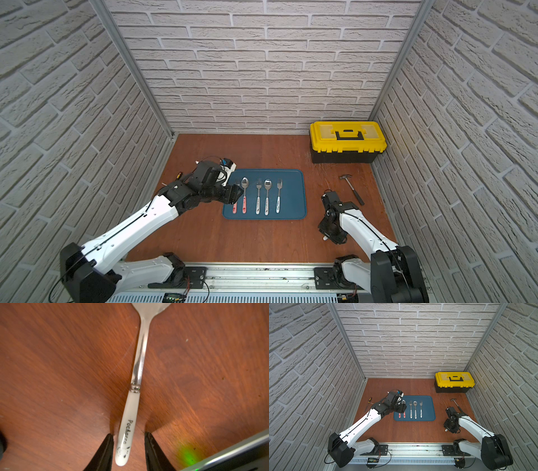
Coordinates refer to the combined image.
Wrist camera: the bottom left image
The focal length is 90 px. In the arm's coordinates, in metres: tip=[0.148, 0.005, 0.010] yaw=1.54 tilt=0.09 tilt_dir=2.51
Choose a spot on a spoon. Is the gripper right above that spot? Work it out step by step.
Spoon: at (128, 426)
Where the gripper would land: (130, 438)
Gap right in the image ≈ -0.003 m
Gap up in the image ≈ 0.023 m
Image right, in the arm's axes = (cos(yaw), sin(yaw)) = (cos(1.54), sin(1.54)) = (0.031, 1.000)
Image up, in the arm's axes = (-sin(yaw), cos(yaw)) = (-1.000, 0.031)
Move = gap right × image right + gap up × image up = -0.003 × (0.031, 1.000) + 0.023 × (-1.000, 0.031) = (-0.023, -0.002) m
New position = tip + move = (0.148, 0.005) + (-0.023, -0.002) = (0.125, 0.003) m
Length of the move = √((-0.023)² + (-0.002)²) = 0.023 m
Lined up (within 0.02 m)? 0.023 ≥ 0.02, so no
